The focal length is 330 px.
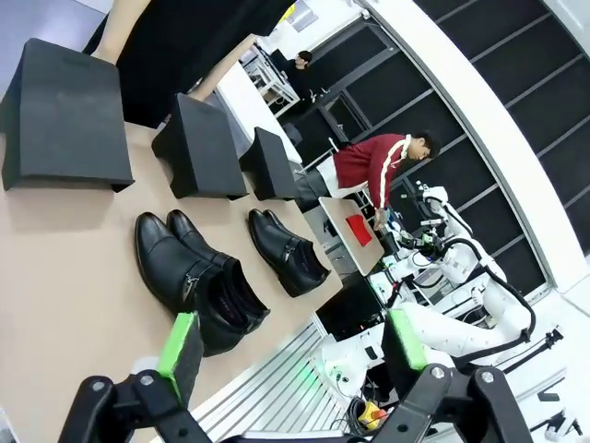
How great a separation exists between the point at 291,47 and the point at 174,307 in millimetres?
5007

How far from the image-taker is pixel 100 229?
47.6cm

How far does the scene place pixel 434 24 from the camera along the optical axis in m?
3.81

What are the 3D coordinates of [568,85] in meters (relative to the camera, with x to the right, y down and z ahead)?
(3.746, -1.930, 3.152)

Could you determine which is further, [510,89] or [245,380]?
[510,89]

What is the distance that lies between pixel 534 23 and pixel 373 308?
4555 mm

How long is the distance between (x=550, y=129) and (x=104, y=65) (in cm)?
485.8

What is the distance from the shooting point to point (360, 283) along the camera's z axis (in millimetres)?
2031

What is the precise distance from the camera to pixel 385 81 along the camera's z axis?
4.41 meters

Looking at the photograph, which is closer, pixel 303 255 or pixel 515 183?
pixel 303 255

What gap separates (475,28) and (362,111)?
2113 millimetres

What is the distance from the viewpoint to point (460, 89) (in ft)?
12.62

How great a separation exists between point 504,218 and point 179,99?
4584mm

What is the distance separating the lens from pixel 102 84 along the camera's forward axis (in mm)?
485

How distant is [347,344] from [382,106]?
4.18 metres

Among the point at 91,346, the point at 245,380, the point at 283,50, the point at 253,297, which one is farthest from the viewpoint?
the point at 283,50

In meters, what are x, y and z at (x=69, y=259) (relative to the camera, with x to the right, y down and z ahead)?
(-0.318, 0.047, 0.397)

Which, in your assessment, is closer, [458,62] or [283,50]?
[458,62]

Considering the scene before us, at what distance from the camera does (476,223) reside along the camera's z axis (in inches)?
164.89

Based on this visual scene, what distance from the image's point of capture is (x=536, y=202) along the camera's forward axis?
11.795ft

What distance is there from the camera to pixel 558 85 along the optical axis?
3222 millimetres

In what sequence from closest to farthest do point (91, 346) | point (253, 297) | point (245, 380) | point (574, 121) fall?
point (91, 346)
point (253, 297)
point (245, 380)
point (574, 121)

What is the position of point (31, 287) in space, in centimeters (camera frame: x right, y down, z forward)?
(-33.0, 7.6, 32.3)
